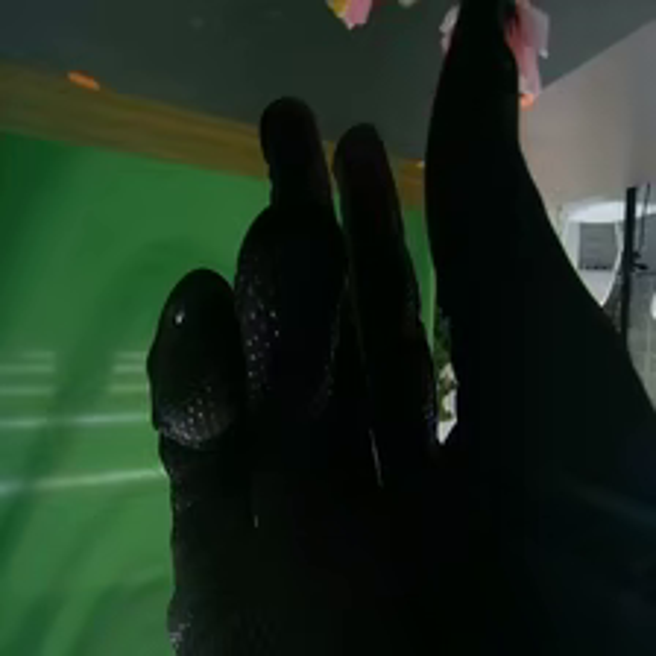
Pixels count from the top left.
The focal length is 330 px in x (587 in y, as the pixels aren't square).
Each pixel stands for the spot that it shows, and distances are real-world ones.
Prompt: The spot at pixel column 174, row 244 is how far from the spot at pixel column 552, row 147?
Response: around 41.4 cm

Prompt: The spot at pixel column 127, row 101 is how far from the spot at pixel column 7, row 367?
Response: around 24.4 cm

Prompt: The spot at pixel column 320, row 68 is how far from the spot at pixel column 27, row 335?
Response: around 37.3 cm

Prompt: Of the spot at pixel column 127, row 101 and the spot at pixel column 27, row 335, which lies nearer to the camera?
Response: the spot at pixel column 127, row 101

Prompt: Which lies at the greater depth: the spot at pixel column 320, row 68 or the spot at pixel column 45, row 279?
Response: the spot at pixel column 45, row 279

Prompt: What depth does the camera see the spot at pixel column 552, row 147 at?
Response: around 29.8 cm

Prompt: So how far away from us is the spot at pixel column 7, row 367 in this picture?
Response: around 35.7 cm

